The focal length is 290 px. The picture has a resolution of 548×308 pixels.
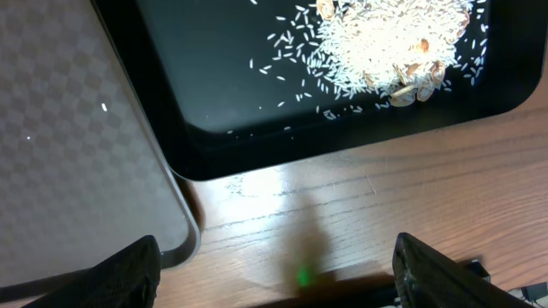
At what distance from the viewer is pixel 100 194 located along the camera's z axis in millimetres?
280

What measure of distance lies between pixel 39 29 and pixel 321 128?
232 mm

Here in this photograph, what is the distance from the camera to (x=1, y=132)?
0.824ft

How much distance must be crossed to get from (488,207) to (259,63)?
274 mm

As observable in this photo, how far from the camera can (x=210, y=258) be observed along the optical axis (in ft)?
1.06

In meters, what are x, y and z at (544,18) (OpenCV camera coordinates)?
(0.173, -0.086, 0.186)

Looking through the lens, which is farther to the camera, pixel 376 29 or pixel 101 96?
pixel 101 96

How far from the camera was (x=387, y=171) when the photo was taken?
0.28 meters

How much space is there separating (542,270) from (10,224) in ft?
1.93

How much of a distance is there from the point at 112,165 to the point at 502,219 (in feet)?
1.30

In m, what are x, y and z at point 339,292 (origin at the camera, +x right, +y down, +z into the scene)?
(0.078, 0.165, 0.348)

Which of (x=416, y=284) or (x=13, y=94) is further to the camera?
(x=13, y=94)

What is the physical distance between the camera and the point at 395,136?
22.1cm

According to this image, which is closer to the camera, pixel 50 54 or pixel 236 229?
pixel 50 54

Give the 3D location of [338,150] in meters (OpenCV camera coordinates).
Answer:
(0.049, -0.003, 0.221)

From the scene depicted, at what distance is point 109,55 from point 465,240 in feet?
1.28

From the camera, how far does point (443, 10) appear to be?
21.0cm

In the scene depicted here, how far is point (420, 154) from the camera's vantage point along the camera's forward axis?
10.63 inches

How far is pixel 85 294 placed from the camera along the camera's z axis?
6.4 cm

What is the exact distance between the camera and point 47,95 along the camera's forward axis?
0.24 meters

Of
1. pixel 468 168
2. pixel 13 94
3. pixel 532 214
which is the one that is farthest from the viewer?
pixel 532 214

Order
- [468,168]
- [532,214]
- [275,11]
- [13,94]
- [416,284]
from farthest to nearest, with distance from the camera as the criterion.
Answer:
[532,214] > [468,168] > [13,94] > [275,11] > [416,284]

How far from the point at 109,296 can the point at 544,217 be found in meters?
0.40
